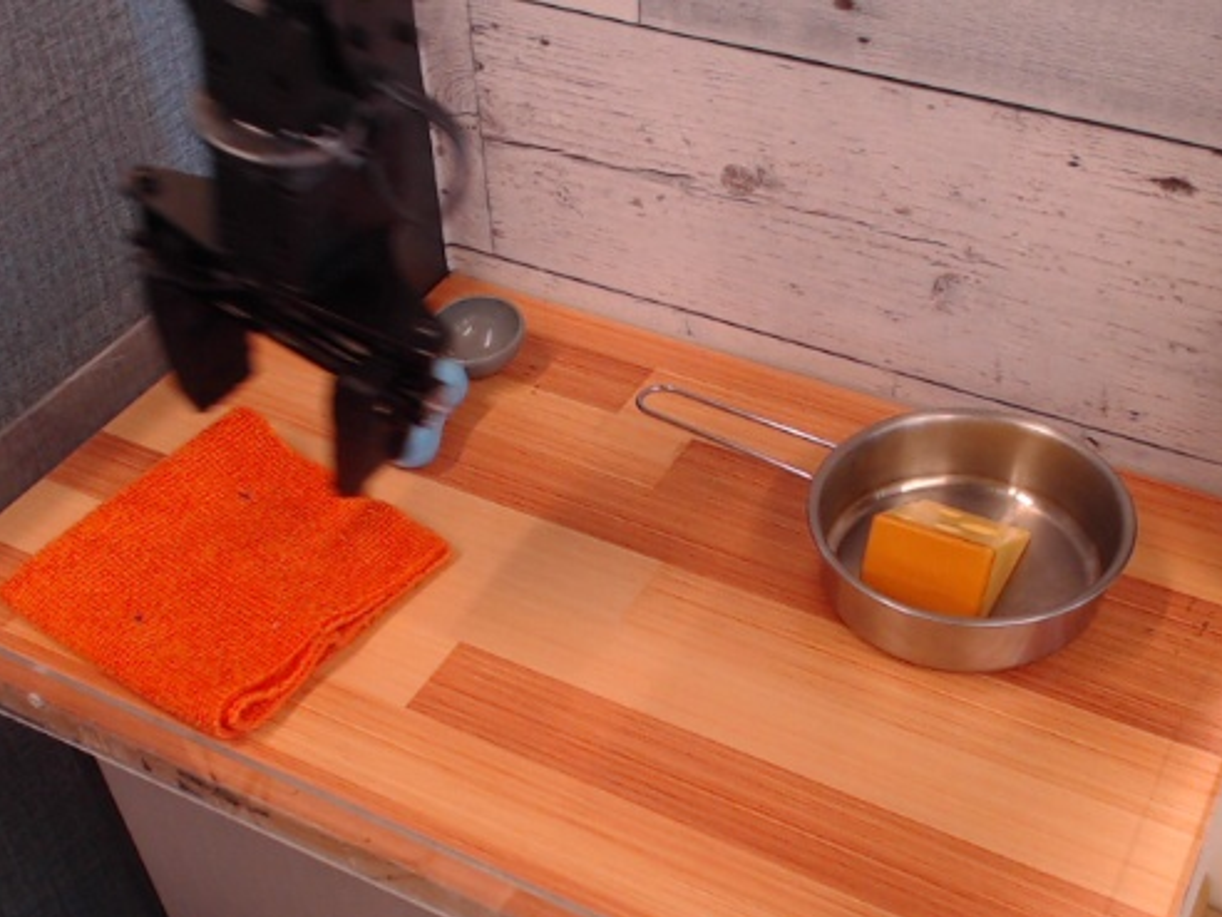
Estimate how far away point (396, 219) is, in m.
0.42
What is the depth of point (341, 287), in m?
0.40
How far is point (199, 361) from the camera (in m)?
0.44
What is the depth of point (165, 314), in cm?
42.5
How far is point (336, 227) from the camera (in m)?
0.40
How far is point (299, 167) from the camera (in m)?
0.36
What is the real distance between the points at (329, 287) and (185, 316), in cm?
5.2
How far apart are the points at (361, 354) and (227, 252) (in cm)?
4.3
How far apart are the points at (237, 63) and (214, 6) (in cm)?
1.4
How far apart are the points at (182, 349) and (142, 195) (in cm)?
4.4
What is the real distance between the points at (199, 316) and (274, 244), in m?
0.06
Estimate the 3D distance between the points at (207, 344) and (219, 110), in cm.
9.3
